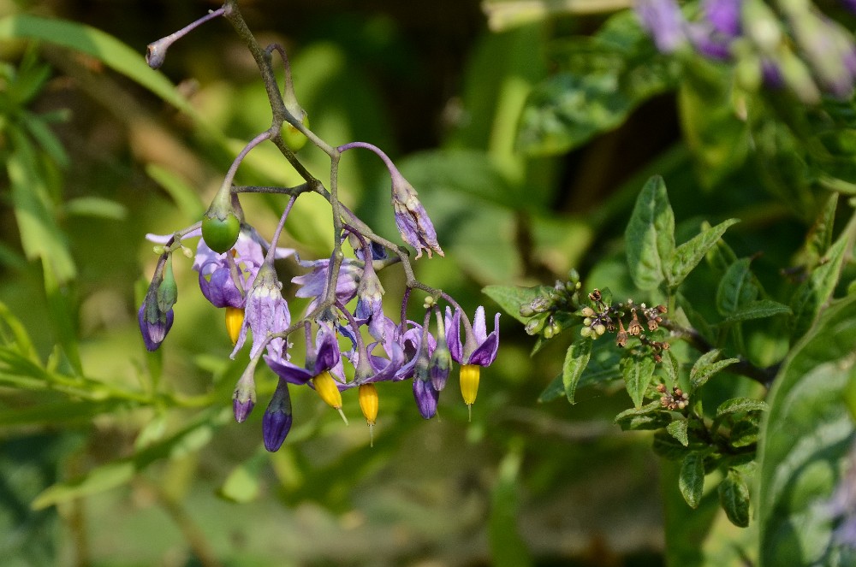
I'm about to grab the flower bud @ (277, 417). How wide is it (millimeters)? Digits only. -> 4
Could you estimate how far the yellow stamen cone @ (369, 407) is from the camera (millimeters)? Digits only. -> 176
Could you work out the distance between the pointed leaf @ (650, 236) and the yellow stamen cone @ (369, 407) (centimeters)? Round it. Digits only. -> 5
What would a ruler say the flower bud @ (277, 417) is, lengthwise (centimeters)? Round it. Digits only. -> 1
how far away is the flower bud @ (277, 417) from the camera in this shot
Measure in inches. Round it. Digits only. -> 7
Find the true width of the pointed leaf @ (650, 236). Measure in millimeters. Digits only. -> 8
